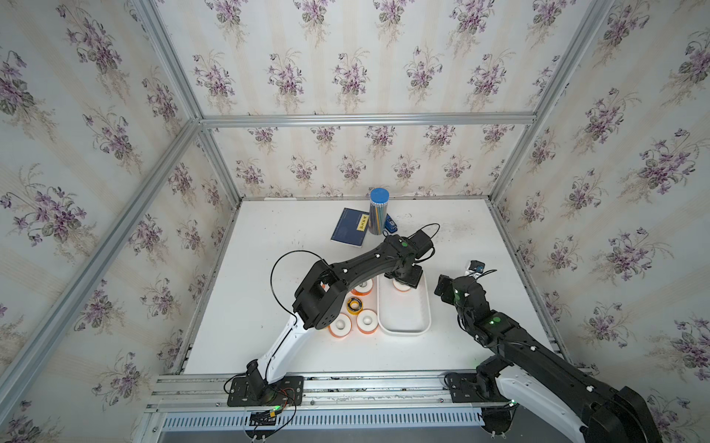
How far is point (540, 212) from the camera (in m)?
1.01
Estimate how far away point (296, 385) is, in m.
0.75
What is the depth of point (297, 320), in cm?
58.5
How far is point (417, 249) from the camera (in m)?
0.73
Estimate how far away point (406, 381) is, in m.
0.78
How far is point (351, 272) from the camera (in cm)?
58.4
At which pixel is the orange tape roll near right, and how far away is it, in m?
(367, 319), 0.875 m
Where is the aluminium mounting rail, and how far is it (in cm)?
(394, 392), 75.5 cm
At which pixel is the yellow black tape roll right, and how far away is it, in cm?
(354, 306), 89.9 cm
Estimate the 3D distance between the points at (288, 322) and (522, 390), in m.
0.53
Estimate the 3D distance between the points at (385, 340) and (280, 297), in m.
0.45
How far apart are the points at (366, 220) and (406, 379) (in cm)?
59.8
